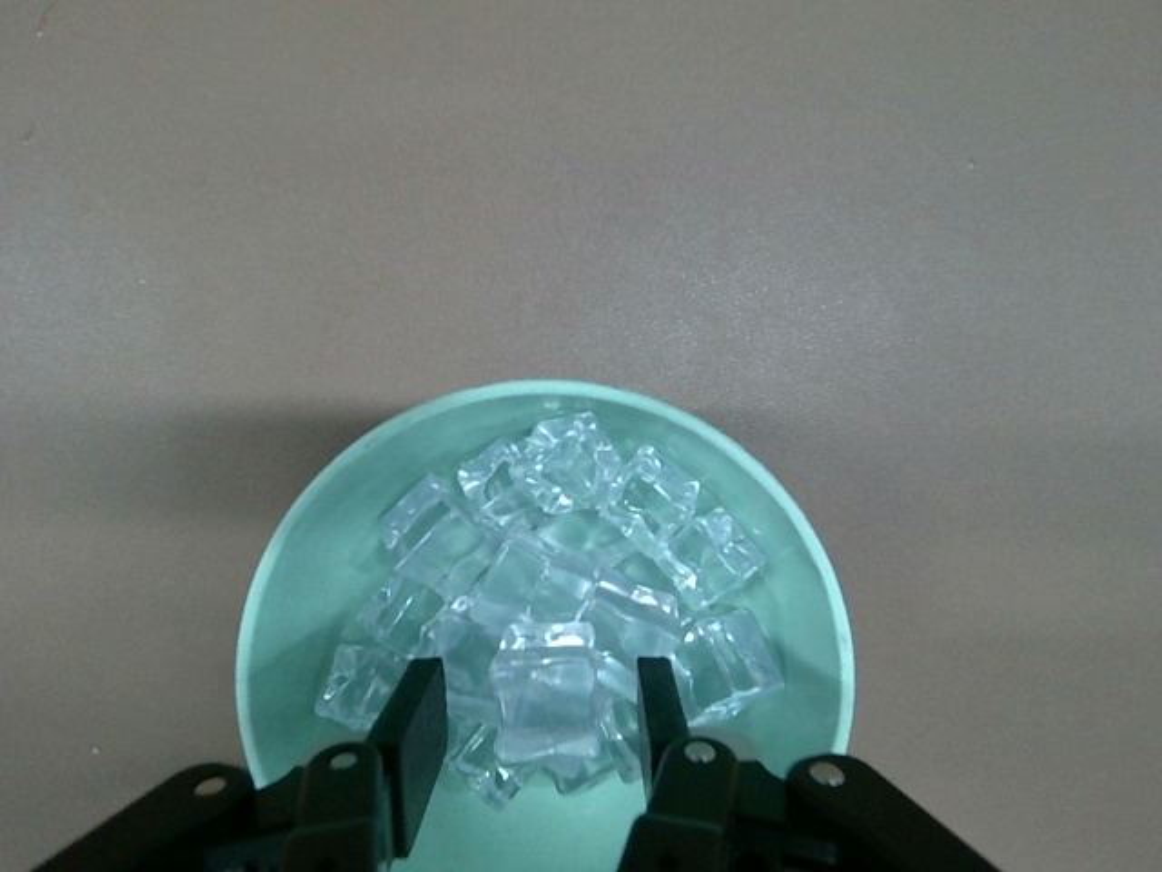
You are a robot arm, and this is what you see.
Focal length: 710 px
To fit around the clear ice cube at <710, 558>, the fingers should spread 22 millimetres.
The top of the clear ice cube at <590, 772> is 24 millimetres above the table.
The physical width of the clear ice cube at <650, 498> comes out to 20 millimetres.
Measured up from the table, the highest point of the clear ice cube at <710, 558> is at 30 millimetres.
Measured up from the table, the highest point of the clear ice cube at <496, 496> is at 26 millimetres.
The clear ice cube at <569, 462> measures 24 millimetres across.
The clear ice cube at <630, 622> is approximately 24 millimetres in width.
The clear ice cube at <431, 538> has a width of 28 millimetres.
